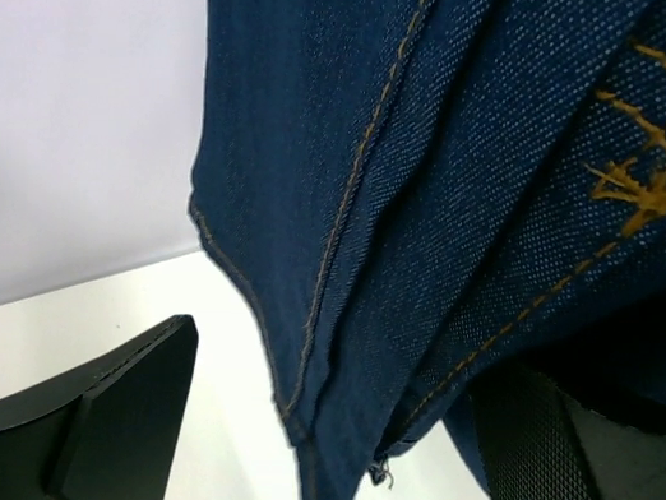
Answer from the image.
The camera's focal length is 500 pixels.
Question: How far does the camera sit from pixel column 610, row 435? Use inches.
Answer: ~3 inches.

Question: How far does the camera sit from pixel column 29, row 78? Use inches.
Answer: ~18 inches.

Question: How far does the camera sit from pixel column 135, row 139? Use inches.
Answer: ~21 inches.

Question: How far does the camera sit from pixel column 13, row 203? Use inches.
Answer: ~20 inches.

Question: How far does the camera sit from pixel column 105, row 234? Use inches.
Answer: ~23 inches.

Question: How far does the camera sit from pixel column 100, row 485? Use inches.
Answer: ~3 inches.

